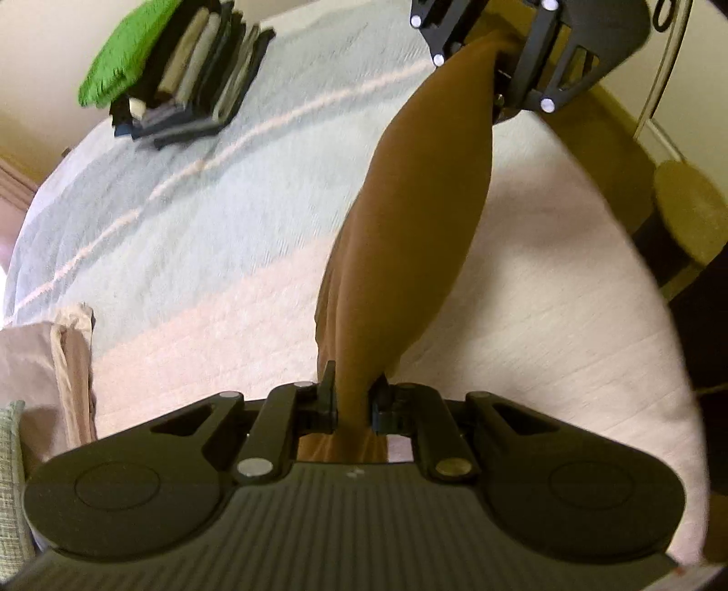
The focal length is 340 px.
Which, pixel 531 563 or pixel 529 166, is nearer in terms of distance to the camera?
pixel 531 563

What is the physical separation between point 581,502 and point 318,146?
0.456 meters

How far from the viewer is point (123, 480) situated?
5.0cm

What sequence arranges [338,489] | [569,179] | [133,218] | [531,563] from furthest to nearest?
[133,218] > [569,179] > [338,489] > [531,563]

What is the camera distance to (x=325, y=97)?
45.3 centimetres

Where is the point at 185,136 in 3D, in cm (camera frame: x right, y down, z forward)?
(-33.8, -31.1, 52.4)

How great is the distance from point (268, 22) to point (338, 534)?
39.68 inches

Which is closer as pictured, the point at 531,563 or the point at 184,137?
the point at 531,563

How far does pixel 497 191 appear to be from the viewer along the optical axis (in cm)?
33.3

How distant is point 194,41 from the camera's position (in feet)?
1.358

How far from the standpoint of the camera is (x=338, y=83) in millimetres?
457

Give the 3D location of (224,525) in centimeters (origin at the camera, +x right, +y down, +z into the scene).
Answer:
(-2.5, 4.0, 4.7)

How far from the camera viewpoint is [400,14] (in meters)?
0.496

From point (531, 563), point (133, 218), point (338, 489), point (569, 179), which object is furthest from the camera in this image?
point (133, 218)

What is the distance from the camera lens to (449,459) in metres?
0.066

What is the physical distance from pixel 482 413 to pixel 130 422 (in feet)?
1.577

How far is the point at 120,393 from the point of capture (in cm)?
38.7

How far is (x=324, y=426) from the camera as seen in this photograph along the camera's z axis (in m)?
0.095

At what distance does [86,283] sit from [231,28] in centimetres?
57.3

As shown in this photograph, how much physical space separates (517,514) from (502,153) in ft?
1.249

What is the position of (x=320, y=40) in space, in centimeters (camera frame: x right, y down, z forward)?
(-8.8, -52.8, 53.4)

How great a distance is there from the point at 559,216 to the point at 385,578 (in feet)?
1.181

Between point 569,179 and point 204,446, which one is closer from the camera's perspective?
point 204,446
